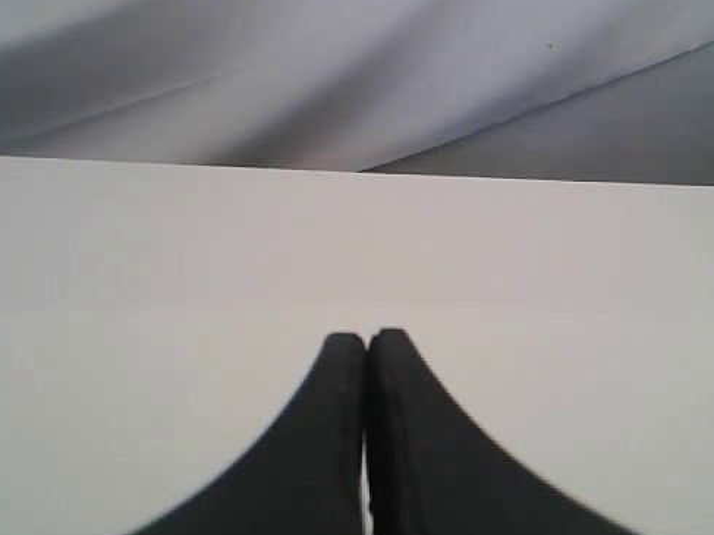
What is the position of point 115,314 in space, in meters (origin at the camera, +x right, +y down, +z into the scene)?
(-0.164, 0.031, 0.496)

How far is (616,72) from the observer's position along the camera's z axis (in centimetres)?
89.3

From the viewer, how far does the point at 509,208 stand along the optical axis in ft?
2.108

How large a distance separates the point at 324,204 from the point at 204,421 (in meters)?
0.287

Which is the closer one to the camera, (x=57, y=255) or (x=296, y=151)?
(x=57, y=255)

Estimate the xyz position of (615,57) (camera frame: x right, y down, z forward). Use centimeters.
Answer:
(32.0, -26.0, 88.4)

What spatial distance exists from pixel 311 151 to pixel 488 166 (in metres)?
0.240

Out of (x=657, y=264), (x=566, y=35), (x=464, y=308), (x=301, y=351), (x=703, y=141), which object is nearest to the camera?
(x=301, y=351)

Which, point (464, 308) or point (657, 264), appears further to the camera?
point (657, 264)

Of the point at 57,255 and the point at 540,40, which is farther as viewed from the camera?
the point at 540,40

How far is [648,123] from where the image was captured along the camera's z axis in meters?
0.926

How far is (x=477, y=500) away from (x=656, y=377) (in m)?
0.407

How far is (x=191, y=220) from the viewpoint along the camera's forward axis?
61.9 cm

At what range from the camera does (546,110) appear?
921 millimetres

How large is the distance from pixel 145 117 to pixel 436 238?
52.3 cm

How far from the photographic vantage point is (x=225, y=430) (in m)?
0.399

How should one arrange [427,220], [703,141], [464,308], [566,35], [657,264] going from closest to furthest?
[464,308], [657,264], [427,220], [566,35], [703,141]

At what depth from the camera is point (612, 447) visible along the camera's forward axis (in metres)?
0.388

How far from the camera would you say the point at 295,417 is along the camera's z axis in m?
0.089

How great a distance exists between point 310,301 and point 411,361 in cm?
40.6

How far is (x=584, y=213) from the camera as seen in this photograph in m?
0.634

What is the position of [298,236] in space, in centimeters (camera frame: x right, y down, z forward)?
(-4.8, -2.5, 59.4)

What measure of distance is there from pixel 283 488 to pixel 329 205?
0.581 meters
